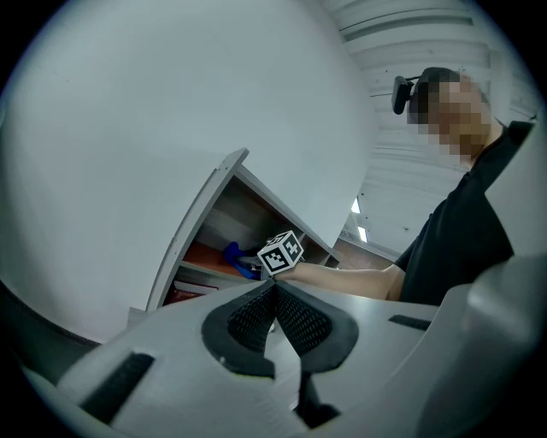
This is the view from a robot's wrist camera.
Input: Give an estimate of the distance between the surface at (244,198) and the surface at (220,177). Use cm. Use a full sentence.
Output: The distance of the surface at (244,198) from the surface at (220,177) is about 15.9 centimeters.
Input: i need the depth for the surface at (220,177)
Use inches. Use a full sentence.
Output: The depth of the surface at (220,177) is 9.8 inches.
